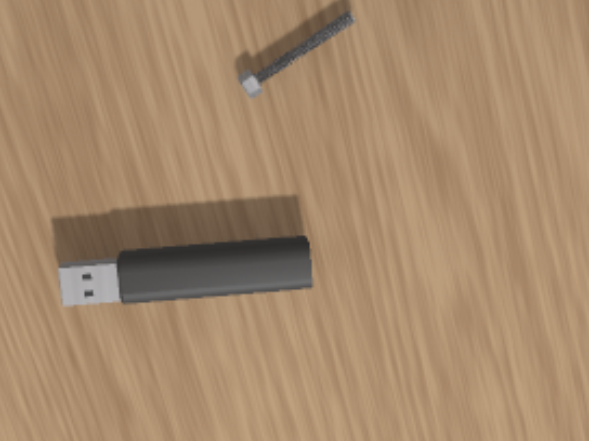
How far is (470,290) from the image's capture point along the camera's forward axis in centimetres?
20.1

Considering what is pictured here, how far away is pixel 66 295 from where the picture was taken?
183 millimetres

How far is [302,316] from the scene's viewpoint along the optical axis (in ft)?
0.651

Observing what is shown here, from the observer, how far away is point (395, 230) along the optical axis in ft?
0.643

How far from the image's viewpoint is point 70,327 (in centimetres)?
19.4

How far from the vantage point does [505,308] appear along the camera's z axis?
0.203 m

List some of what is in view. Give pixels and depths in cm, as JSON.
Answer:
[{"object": "plug", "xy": [189, 271], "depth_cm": 18.3}, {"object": "bolt", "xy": [284, 61], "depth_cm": 18.2}]

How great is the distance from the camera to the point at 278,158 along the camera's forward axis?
0.190 metres

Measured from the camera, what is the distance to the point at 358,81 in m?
0.188
